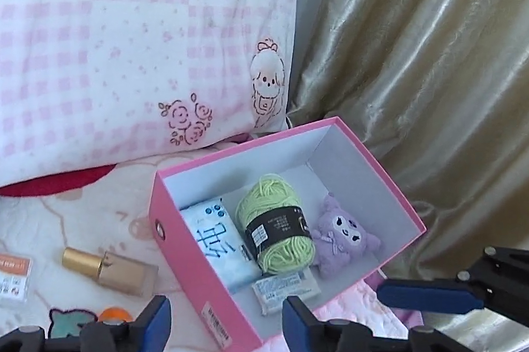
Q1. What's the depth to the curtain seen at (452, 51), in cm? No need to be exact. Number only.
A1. 59

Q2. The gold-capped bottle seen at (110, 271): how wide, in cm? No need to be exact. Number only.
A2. 4

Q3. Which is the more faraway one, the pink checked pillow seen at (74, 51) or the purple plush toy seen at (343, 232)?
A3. purple plush toy

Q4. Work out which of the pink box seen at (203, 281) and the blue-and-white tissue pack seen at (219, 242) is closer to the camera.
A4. pink box

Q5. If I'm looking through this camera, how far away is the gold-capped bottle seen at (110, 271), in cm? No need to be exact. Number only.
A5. 42

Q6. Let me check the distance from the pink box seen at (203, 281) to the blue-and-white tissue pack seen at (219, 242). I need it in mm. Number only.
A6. 97

